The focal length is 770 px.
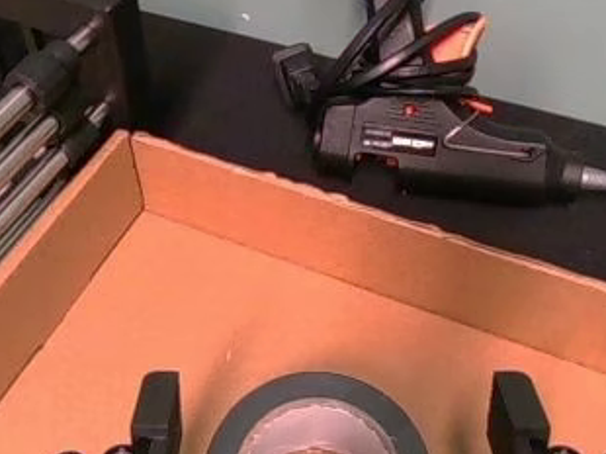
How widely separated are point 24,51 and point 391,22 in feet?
0.453

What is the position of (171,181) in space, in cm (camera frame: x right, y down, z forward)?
(-4.8, -1.7, 28.1)

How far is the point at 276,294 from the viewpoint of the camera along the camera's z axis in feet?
0.911

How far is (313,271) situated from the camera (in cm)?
28.4

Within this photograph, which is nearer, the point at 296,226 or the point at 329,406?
the point at 329,406

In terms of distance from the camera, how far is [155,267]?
0.285 meters

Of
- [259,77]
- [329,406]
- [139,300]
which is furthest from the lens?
[259,77]

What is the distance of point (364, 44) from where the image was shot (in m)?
0.264

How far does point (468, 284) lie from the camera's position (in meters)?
0.256

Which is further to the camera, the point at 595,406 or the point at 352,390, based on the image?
the point at 595,406

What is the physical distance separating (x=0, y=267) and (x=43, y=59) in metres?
0.064

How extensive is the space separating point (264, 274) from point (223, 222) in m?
0.025

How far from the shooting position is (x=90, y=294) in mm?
277

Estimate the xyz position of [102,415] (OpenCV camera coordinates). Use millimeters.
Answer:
(-63, 59, 248)

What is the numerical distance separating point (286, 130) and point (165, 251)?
0.079m

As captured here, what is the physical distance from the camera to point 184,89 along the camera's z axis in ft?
1.147

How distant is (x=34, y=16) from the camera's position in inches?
10.03
